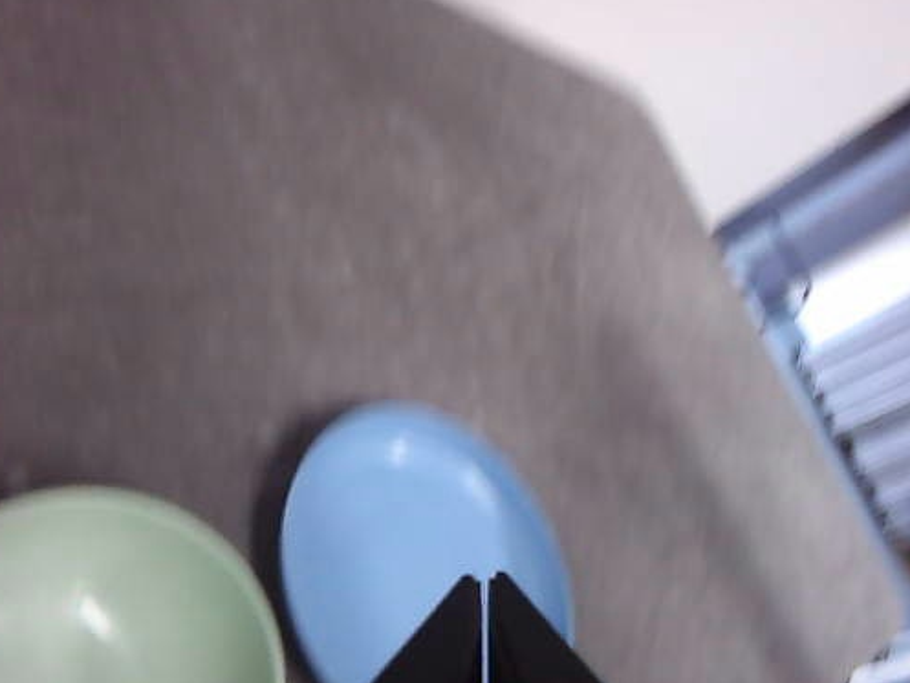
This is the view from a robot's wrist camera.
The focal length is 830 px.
What's the tool-frame vertical offset between the gripper's line and the bowl located at (79, 660)?
A: down: 0.140 m B: up: 0.140 m
A: down: 0.140 m
how much do we shift the wrist sideways to center the fingers on the bowl located at (79, 660)
A: left: 0.161 m B: right: 0.161 m
A: left: 0.161 m
Does the TCP fall short of the bowl located at (79, 660) after 0.1 m along its heading?
A: Yes B: No
A: Yes
